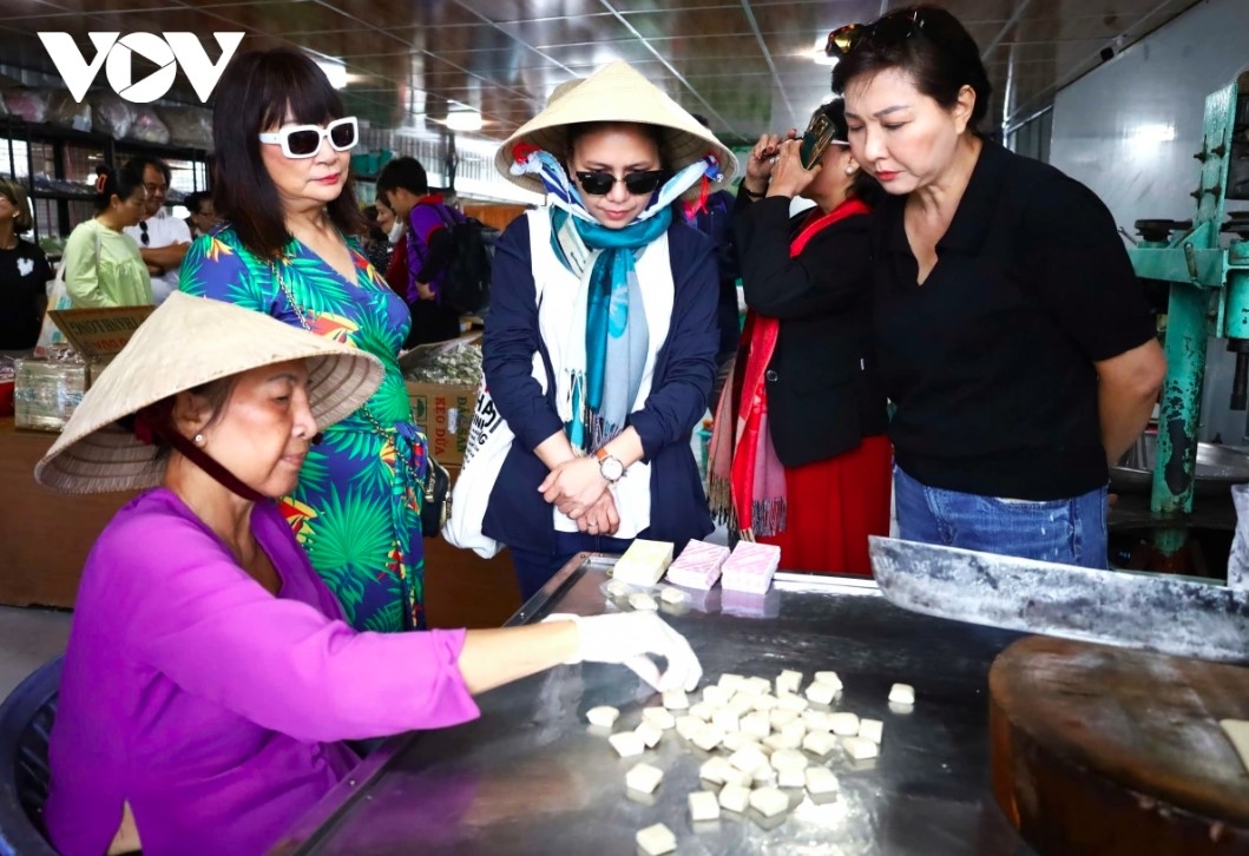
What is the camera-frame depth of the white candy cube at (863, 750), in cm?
107.0
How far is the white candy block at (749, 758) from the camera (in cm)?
104.0
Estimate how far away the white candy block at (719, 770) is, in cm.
102.9
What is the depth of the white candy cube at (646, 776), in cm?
100.6
